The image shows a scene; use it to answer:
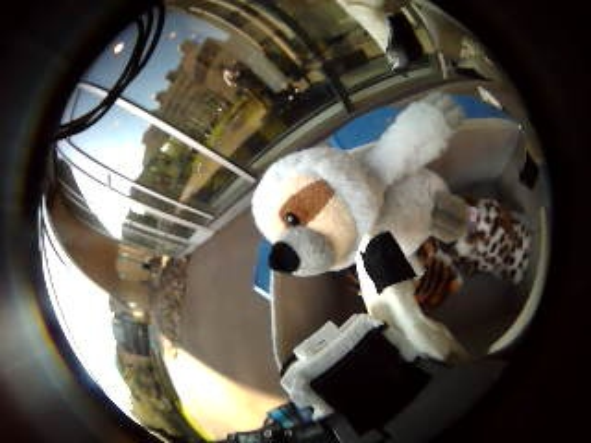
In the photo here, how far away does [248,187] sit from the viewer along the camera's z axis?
5.535 ft

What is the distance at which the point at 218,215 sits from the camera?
2028 mm

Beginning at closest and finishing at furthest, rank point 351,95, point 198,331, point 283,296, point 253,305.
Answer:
point 283,296 < point 351,95 < point 253,305 < point 198,331

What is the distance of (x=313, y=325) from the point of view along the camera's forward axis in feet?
0.45

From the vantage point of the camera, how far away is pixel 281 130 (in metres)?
1.32

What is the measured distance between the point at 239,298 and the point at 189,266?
258.8cm

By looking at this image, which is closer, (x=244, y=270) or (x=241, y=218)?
(x=244, y=270)

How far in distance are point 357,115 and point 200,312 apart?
11.921 ft

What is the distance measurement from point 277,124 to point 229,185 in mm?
995

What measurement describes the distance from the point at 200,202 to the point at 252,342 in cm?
200.0

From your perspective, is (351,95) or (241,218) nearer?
(351,95)

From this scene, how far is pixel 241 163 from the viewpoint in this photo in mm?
1546

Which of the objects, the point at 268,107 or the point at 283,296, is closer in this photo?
the point at 283,296

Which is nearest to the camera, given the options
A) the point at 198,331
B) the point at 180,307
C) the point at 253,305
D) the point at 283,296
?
the point at 283,296

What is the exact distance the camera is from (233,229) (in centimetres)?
207.4

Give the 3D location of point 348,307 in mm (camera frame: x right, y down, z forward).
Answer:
(82, 138, 186)

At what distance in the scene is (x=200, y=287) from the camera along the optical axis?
2.25 meters

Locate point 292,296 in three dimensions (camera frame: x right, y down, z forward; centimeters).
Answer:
(-0.2, 8.2, 13.6)

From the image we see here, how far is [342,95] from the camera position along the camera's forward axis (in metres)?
0.93

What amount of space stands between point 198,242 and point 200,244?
0.10 m

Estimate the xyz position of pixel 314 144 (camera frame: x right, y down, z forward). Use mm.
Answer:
(189, -691, 1233)

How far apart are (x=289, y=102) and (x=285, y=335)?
1558 millimetres

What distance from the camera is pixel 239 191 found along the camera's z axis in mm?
1811
